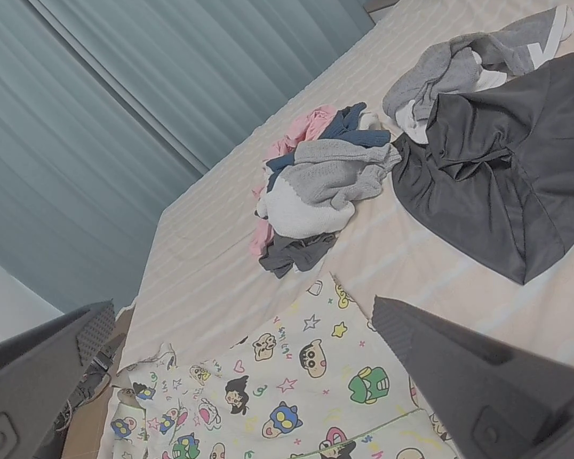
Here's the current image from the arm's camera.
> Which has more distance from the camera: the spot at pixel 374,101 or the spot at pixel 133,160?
the spot at pixel 133,160
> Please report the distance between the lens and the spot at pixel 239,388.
40 cm
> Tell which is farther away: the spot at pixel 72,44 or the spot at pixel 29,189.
the spot at pixel 29,189
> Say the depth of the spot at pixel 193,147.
141 cm
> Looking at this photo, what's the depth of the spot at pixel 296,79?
139 cm
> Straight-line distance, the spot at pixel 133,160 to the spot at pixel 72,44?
72 cm
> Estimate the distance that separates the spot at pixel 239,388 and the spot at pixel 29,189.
174 cm
